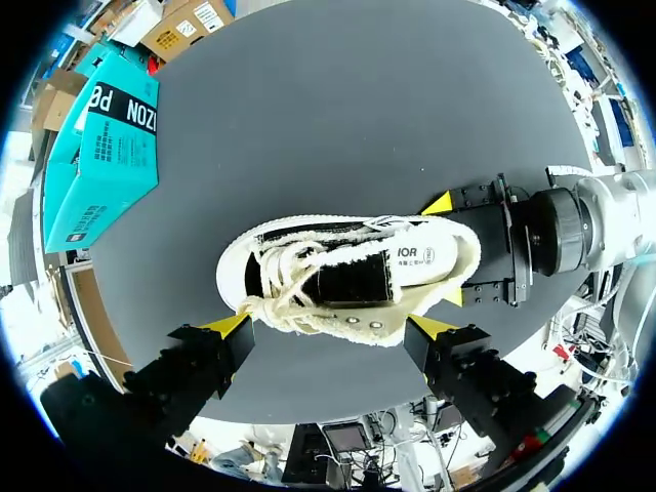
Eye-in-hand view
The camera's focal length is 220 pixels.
Estimate the true distance between point <412, 90> and the shoe at <349, 278>. Use centimeters.

roughly 23.5 centimeters

How much distance separates the camera from point <433, 290> (centimeters)?

roughly 17.7 centimeters

Please report the distance between the lens and the shoe at <349, 278>. Use centimeters.

roughly 16.9 centimeters

Of point <387, 195> and point <441, 384>, which lies nearer to the camera?

point <441, 384>

Which is nearest the camera out of point <412, 90> and point <354, 236>?

point <354, 236>

Give me the depth of point <220, 327>. Use centimeters.

roughly 8.4 centimeters

what depth is point <211, 305> at
Use centimeters.

roughly 24.6 centimeters

